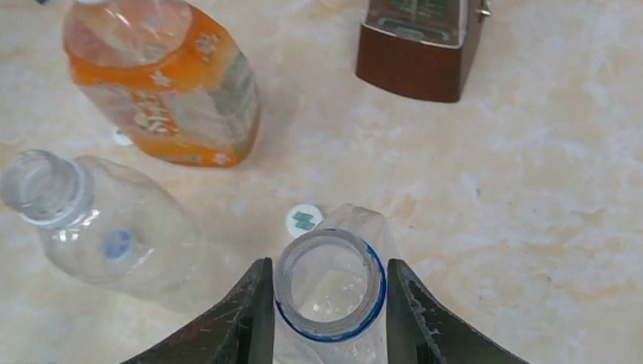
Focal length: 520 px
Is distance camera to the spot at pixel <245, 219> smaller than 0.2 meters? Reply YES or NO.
NO
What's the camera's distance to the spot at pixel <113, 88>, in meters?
0.32 meters
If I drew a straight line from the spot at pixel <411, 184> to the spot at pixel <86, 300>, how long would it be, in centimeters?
27 centimeters
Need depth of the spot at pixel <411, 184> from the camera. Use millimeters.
407 millimeters
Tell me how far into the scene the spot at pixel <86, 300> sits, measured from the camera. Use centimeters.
41 centimeters
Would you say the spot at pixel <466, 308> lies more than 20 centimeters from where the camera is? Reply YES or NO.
YES
